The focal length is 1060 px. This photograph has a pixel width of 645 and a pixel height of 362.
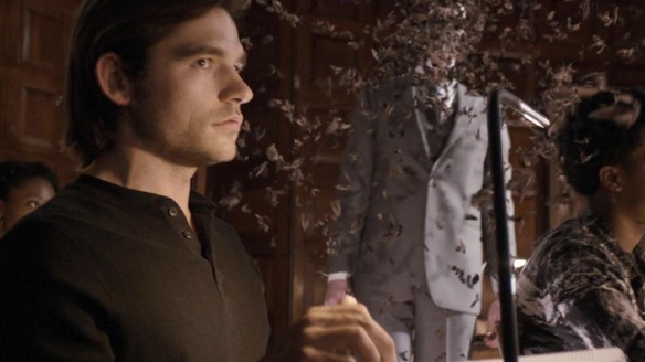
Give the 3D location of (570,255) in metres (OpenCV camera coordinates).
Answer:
(0.44, 0.13, 1.85)

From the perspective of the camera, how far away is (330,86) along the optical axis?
5842 mm

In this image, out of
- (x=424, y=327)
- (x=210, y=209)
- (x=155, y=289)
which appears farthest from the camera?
(x=424, y=327)

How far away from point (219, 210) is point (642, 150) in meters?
3.91

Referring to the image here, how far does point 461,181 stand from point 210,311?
7.07 feet

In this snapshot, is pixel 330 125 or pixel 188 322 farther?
pixel 330 125

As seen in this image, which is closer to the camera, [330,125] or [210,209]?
[210,209]

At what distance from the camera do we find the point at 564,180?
2203mm

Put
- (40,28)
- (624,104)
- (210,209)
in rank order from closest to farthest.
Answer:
(210,209)
(624,104)
(40,28)

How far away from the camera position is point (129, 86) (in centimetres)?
128

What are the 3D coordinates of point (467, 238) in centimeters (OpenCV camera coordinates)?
(45, 18, 324)

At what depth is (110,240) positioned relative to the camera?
113 centimetres

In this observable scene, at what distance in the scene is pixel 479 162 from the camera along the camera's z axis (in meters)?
3.30

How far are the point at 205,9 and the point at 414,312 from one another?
2.03 metres

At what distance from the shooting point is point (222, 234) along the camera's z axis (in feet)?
4.60

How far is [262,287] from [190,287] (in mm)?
256

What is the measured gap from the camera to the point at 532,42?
20.9 feet

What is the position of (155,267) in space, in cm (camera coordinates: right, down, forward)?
(-18, 9, 114)

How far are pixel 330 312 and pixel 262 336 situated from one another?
0.36 metres

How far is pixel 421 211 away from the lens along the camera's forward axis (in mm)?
3233

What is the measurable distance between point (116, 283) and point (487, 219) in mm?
2350

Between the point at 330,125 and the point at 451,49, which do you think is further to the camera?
the point at 330,125

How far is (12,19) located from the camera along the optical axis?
5246mm
